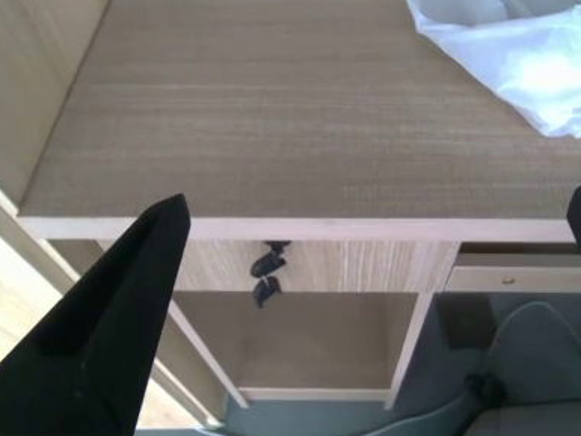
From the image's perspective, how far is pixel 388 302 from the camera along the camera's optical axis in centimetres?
78.2

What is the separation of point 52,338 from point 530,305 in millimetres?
1002

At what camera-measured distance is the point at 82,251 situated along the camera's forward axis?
0.393m

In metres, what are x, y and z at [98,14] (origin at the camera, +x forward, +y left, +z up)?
(0.440, 0.164, 0.176)

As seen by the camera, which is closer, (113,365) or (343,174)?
(113,365)

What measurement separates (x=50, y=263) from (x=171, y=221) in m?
0.301

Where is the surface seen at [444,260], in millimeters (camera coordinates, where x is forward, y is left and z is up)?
(385, -123, -34)

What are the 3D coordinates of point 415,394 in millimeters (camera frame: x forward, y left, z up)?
(866, -226, -318)

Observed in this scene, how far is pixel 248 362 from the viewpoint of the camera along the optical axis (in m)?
0.824

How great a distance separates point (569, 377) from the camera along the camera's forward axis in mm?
846

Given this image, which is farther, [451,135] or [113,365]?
[451,135]

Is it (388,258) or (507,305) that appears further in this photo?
(507,305)

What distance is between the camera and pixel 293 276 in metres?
0.410

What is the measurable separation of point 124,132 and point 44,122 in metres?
0.054

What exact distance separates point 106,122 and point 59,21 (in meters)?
0.087

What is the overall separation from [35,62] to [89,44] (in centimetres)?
8.0

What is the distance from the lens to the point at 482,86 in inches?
14.71

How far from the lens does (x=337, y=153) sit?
13.57 inches

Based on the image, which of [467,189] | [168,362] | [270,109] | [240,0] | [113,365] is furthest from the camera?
[168,362]

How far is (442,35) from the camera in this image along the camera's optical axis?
0.355 metres

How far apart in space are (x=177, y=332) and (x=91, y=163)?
0.322 m

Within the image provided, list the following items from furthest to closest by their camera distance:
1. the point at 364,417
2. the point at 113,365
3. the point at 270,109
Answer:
the point at 364,417 > the point at 270,109 > the point at 113,365

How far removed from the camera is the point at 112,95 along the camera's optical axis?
38.8 cm
